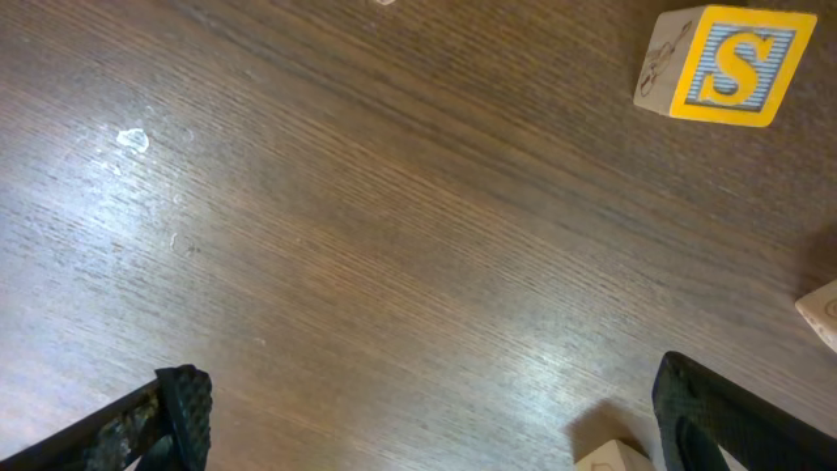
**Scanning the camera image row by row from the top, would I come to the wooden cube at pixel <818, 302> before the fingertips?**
yes

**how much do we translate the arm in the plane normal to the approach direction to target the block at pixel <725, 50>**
right: 8.7 cm, up: 6.7 cm

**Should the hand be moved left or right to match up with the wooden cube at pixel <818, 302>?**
right

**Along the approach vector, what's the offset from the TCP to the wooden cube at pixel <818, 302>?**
7.3 cm

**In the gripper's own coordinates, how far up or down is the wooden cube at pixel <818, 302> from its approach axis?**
down: 2.8 cm

